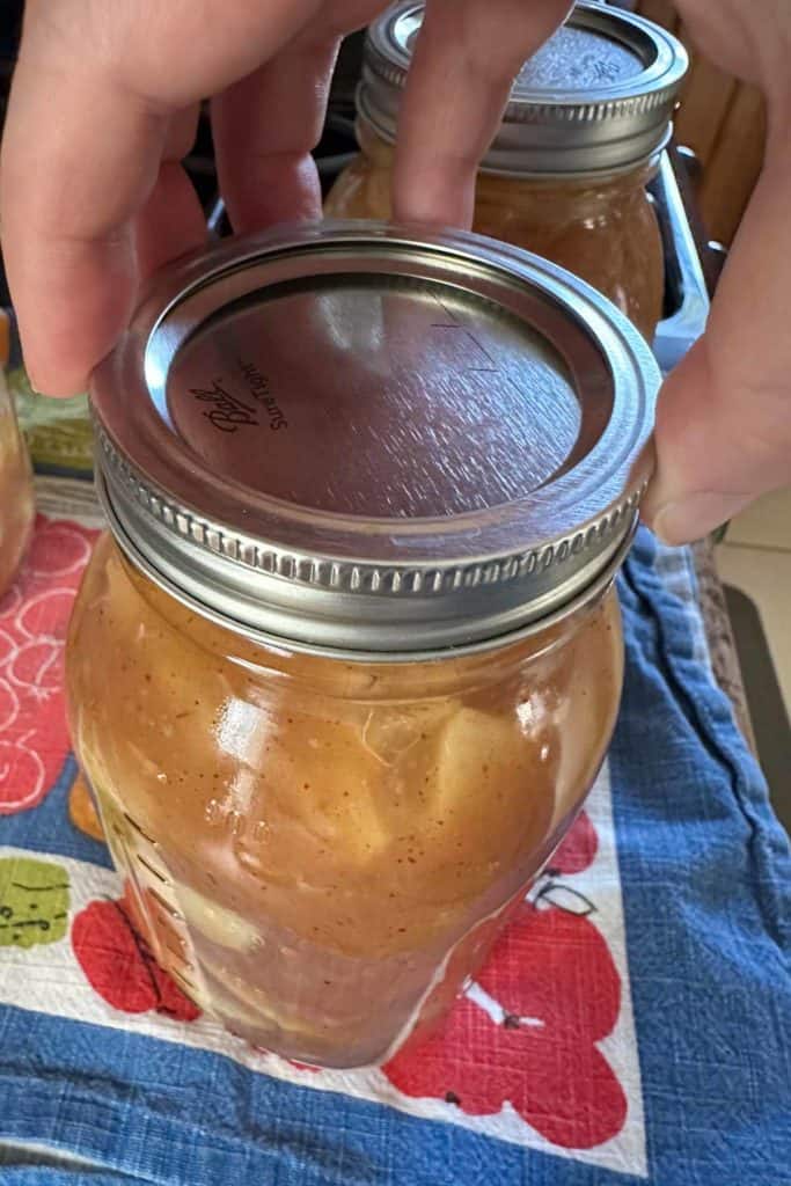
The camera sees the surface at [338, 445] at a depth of 27.4 cm.
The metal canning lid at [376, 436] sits 27.7 cm from the camera.
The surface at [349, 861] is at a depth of 27.4 cm.
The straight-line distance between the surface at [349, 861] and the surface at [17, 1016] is 8.4 cm.
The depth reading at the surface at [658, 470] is 26.7 cm.
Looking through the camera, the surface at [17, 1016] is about 31.6 cm away.
